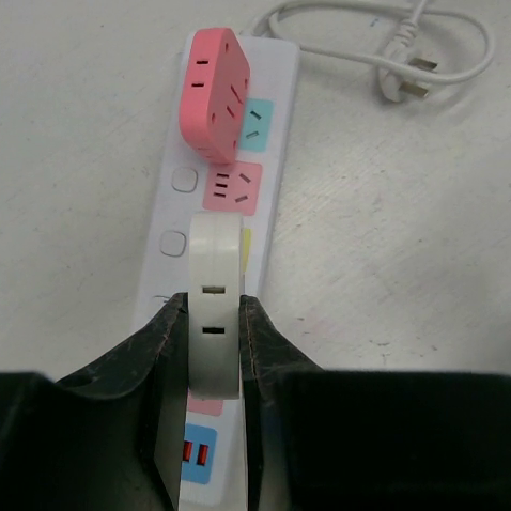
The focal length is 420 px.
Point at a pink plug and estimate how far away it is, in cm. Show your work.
Location: (217, 72)
Endpoints: (204, 158), (224, 28)
Apparent span = √((224 − 204)² + (158 − 28)²) = 132 px
Real span ≈ 6.9 cm
Depth = focal length × real span / apparent span = 420 × 6.9 / 132 = 22.0 cm
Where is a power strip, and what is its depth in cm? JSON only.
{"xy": [194, 185], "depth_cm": 26.9}
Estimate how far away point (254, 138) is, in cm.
26.9
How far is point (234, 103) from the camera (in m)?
0.246
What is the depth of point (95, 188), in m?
0.308
